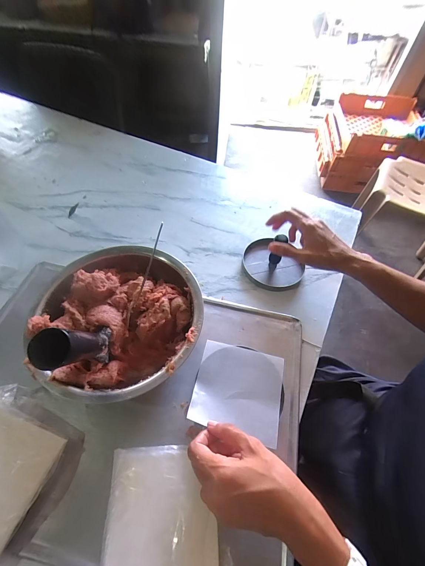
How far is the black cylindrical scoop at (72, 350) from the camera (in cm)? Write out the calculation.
Endpoints: (26, 349), (108, 349)
Physical span ≈ 8.5 cm
Span in the image = 108 - 26 = 82 px
Focal length ≈ 260 px
Distance from the camera = focal length · physical span / span in the image = 260 · 8.5 / 82 = 27.0 cm
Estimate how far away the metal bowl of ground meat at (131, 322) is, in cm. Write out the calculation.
Endpoints: (27, 324), (202, 324)
Physical span ≈ 23.5 cm
Span in the image = 202 - 27 = 175 px
Distance from the camera = focal length · physical span / span in the image = 260 · 23.5 / 175 = 34.9 cm
